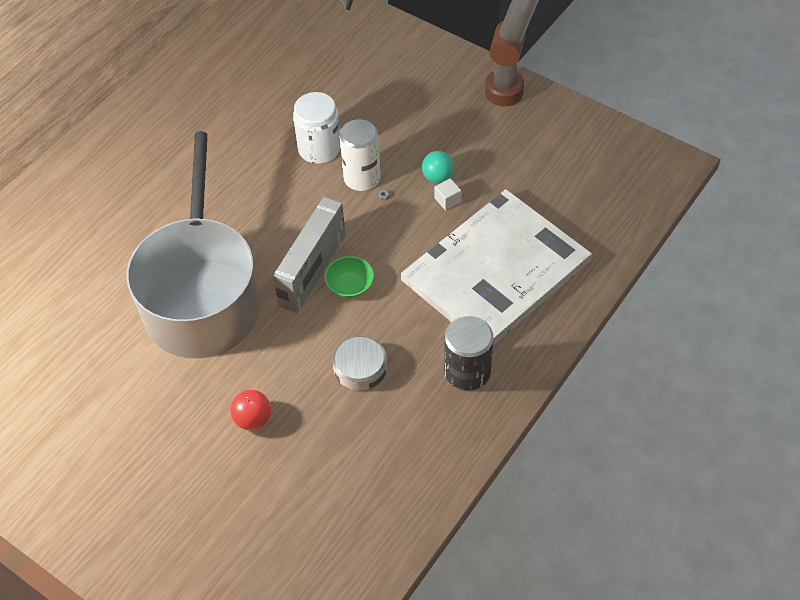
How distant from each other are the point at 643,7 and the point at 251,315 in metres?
2.23

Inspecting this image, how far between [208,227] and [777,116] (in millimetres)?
2072

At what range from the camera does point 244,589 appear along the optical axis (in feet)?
5.45

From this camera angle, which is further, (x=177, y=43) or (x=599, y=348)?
(x=599, y=348)

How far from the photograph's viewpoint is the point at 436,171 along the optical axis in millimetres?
2034

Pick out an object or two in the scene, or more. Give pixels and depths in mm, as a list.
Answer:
- can [360, 154]: 1985 mm
- box [497, 265]: 1944 mm

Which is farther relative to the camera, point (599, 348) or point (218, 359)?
point (599, 348)

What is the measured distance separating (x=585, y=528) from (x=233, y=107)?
4.103 ft

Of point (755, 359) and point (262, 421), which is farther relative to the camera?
point (755, 359)

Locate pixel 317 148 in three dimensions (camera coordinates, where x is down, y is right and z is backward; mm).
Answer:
(-269, -146, -2068)

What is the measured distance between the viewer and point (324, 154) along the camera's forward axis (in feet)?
6.84

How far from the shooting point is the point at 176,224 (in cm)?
189.7

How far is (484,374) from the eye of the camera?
1.81 meters

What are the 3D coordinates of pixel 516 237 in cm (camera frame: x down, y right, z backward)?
(-10.6, 19.8, -197.6)

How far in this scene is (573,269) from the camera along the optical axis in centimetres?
193.6

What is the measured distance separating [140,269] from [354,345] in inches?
14.71

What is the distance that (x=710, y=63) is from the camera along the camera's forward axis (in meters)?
3.50

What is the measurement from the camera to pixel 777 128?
10.979ft
